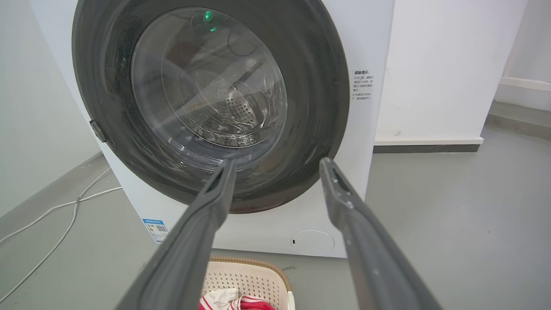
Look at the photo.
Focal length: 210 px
**From the camera's point of view, is the surface at 190,246 more than 30 mm away? Answer yes or no.**
yes

**For the surface at 431,159 and the surface at 259,89, which is farther from the camera?**
surface at 431,159

**What distance separates the surface at 370,74 from the surface at 69,79? Answer in millimetres. Digits only.**
585

**How far does the surface at 370,74 lie from the point of view of this shot? Answer in millimetres. Digits only.**
333

**farther from camera: the surface at 209,215 than the surface at 349,150? Answer yes or no.**
no

